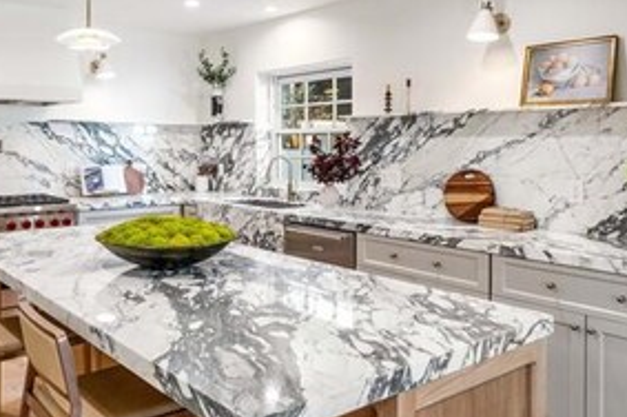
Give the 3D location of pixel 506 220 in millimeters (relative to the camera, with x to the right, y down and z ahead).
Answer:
(946, 42, 3384)

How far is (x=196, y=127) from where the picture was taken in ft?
18.2

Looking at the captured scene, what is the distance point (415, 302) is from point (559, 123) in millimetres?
1937

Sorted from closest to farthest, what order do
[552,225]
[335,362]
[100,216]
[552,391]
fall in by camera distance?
1. [335,362]
2. [552,391]
3. [552,225]
4. [100,216]

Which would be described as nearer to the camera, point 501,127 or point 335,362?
point 335,362

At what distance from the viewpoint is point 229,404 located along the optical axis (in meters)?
1.10

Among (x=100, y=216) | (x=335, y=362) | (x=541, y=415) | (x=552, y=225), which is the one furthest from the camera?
(x=100, y=216)

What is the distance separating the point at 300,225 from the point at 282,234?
16cm

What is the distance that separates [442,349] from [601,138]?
2.18m

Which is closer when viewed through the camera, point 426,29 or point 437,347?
point 437,347

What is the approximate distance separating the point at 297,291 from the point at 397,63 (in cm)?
246

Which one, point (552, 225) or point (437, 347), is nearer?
point (437, 347)

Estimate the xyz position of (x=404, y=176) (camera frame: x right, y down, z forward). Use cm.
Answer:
(54, -22, 401)

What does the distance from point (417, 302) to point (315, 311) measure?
0.30 metres

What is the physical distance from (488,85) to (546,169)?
1.79 feet

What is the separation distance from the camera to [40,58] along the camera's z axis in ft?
13.3

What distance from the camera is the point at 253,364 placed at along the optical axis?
1.28 meters

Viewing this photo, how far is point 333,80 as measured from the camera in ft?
15.2

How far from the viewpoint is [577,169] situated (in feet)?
10.8

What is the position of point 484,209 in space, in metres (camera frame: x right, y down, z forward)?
(0.88, -0.01, 3.53)

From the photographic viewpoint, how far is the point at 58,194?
4.66m

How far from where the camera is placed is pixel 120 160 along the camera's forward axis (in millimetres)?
5073

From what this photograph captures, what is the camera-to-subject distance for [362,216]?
150 inches
